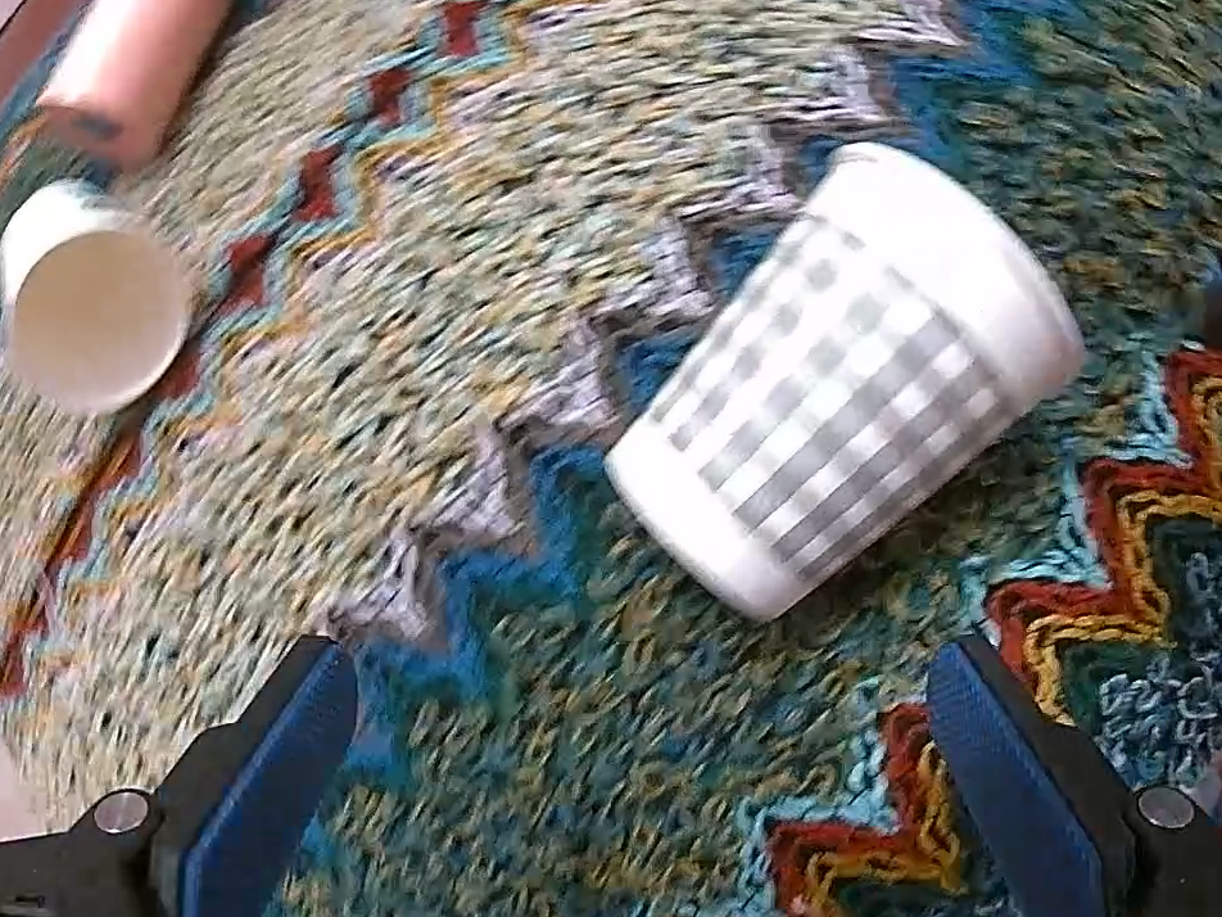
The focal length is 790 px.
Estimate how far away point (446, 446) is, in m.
0.226
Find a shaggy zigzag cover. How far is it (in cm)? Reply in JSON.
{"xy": [505, 370], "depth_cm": 22.7}
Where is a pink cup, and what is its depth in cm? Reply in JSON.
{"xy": [139, 43], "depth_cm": 25.7}
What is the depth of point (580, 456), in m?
0.216
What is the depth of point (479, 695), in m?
0.208
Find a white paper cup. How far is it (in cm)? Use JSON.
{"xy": [87, 312], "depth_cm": 22.5}
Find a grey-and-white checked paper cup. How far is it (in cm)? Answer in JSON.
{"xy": [838, 383], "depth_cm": 14.0}
